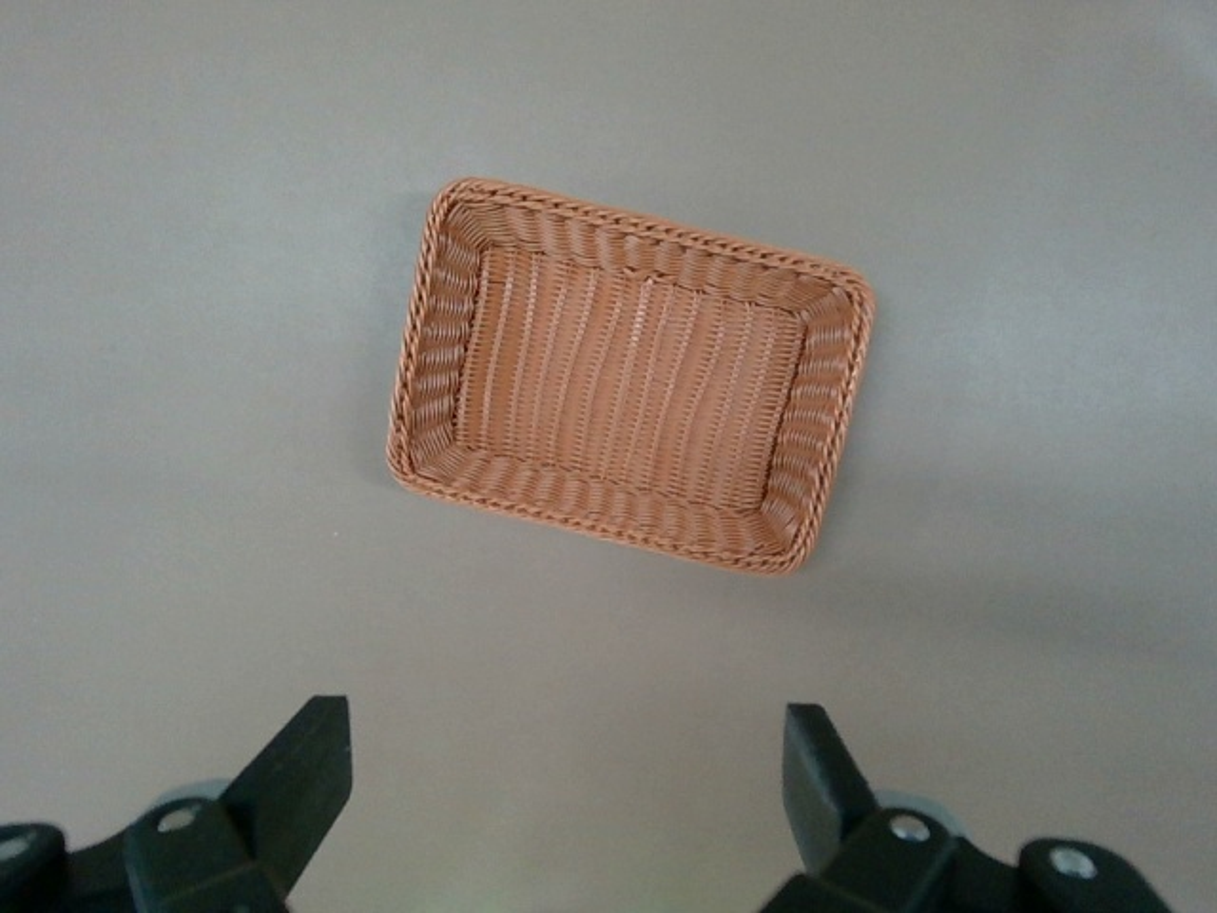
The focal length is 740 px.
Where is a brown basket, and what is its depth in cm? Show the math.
Position in the image: (618, 375)
Endpoints: (407, 323), (845, 430)
Apparent size = √((845 - 407)² + (430 - 323)²) = 451 px
Actual size ≈ 34.1 cm
Distance = focal length · actual size / apparent size = 740 · 34.1 / 451 = 56.0 cm
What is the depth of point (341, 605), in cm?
65.8
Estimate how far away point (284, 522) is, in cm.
64.8
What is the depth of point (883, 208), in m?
0.60
